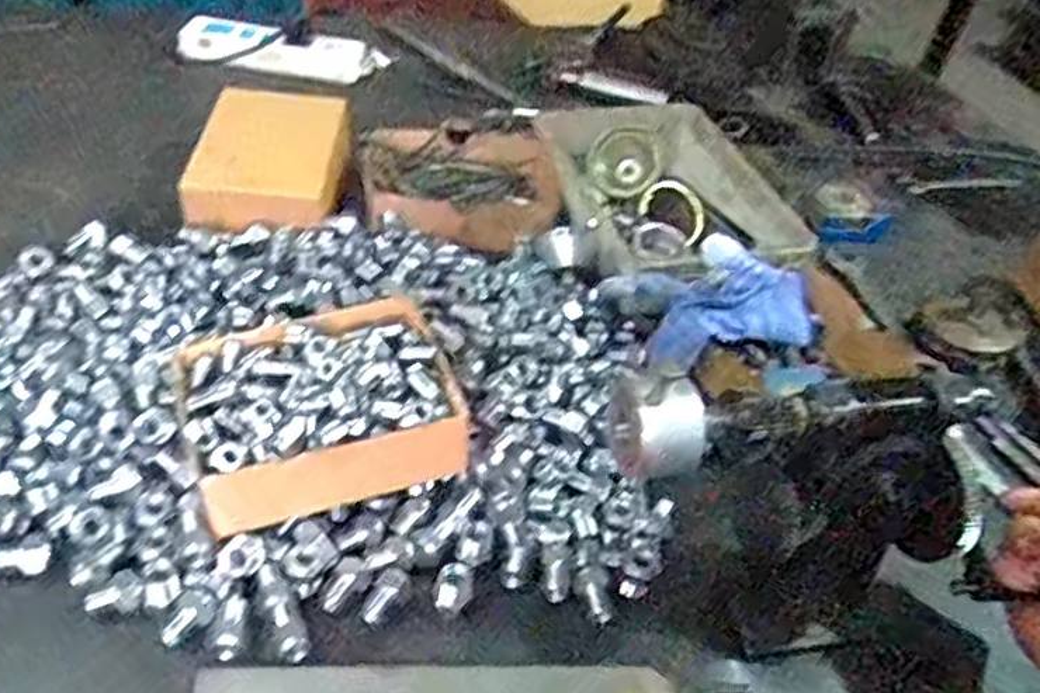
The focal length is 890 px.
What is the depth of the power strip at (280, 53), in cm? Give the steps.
Endpoints: (176, 33), (387, 67)
Actual size ≈ 23.9 cm
Size in the image = √((387 - 176)² + (67 - 33)²) = 214 px
Distance from the camera = focal length × actual size / size in the image = 890 × 23.9 / 214 = 99.4 cm
